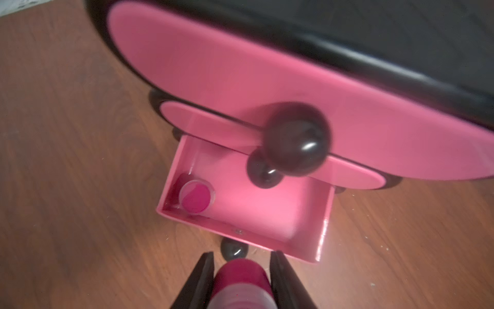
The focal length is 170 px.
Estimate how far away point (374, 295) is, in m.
0.21
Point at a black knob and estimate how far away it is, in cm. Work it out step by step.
Pixel: (296, 136)
Edge pixels: (292, 175), (300, 103)
Apparent span = √((300 − 292)² + (175 − 103)²) = 72 px
True span ≈ 2.9 cm
Depth = focal length × true span ÷ apparent span = 170 × 2.9 ÷ 72 = 6.8 cm
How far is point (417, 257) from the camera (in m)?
0.22
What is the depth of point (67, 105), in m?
0.23
